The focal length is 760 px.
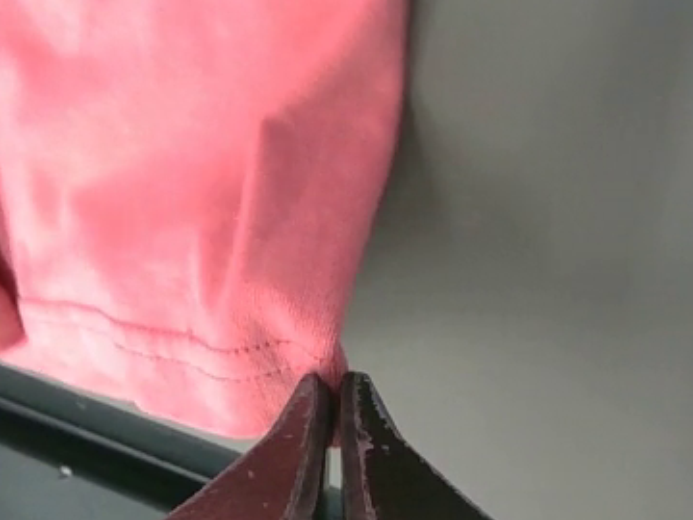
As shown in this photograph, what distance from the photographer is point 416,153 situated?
6.47 inches

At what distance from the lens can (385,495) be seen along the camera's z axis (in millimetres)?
84

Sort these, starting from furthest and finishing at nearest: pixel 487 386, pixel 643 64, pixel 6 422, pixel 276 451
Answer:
pixel 6 422 → pixel 487 386 → pixel 643 64 → pixel 276 451

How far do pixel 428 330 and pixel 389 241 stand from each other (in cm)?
2.5

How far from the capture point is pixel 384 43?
5.86 inches

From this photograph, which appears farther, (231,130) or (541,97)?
(231,130)

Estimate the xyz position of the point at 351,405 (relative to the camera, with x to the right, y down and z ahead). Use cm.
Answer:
(0.1, 2.3, 12.0)

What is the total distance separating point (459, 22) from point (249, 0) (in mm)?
43

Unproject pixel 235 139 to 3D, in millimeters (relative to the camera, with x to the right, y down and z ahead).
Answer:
(-25, -27, 170)

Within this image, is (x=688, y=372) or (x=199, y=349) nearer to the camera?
(x=688, y=372)

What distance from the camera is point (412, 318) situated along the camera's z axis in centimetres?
18.5

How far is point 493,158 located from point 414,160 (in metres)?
0.02

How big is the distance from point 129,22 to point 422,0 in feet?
0.22

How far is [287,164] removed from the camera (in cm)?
15.9

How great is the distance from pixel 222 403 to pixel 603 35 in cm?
12.3

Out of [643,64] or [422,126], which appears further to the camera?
[422,126]

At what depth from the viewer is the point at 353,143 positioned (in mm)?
158

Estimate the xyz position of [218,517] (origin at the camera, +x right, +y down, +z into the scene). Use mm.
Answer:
(-13, 27, 78)

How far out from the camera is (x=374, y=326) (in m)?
0.19

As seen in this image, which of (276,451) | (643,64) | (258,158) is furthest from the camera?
(258,158)

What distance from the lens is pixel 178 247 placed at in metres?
0.19

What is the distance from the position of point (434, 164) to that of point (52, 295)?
12.2 centimetres

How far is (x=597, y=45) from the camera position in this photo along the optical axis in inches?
5.46
